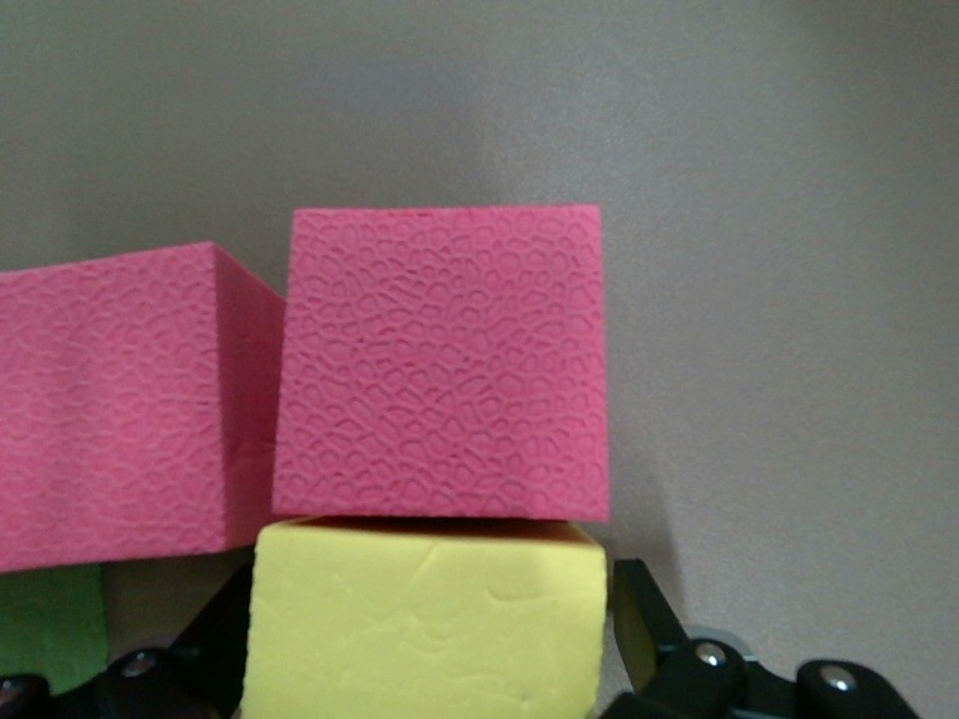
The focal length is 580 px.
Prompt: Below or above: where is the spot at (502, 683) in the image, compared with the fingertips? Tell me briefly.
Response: In the image, the spot at (502, 683) is below the fingertips.

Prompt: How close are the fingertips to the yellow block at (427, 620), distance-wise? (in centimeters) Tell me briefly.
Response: Around 6.9 centimetres to the yellow block at (427, 620).

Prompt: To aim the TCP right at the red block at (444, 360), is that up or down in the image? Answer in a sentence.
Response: Go up to aim at the red block at (444, 360).

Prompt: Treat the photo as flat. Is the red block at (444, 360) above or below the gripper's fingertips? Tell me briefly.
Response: The red block at (444, 360) appears above the gripper's fingertips in the photo.

